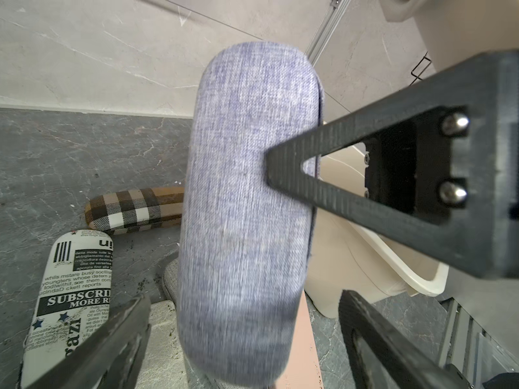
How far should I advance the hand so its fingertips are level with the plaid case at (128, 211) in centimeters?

approx. 19.3 cm

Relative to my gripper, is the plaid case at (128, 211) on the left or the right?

left

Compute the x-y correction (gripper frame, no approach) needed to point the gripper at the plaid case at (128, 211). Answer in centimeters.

16.3 cm left, then 7.8 cm down

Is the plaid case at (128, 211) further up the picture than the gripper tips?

yes

